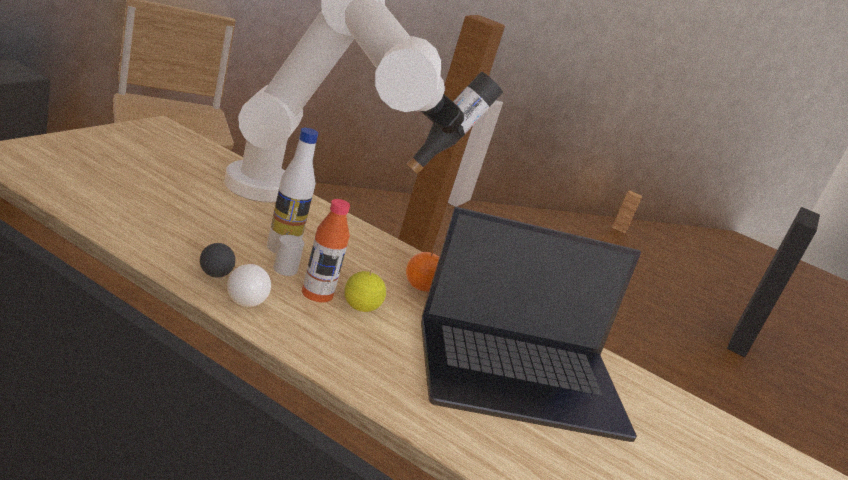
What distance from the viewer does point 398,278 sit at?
1.419 m

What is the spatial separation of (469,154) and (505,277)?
2933mm

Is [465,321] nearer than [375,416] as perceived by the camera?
No

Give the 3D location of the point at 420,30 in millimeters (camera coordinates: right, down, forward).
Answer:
(-18, -1049, 3823)

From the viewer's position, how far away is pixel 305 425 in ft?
2.496

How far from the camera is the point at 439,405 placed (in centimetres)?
111.2

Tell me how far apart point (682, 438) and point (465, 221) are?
48.9 cm

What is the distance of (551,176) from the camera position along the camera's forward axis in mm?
4563

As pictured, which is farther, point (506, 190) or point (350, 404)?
point (506, 190)

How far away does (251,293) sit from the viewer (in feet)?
3.820

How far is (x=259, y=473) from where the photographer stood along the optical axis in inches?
31.11

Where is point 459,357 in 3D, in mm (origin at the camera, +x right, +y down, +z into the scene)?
(57, 188, 1219)

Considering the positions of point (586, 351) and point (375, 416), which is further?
point (586, 351)

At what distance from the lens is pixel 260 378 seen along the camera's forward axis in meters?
2.519

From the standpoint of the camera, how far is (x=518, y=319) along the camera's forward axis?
1.317 m

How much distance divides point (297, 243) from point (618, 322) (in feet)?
8.500

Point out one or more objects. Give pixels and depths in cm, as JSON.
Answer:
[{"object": "cylinder", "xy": [288, 255], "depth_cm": 129.8}, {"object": "ball", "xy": [249, 285], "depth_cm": 116.2}]

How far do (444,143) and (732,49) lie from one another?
3666 millimetres
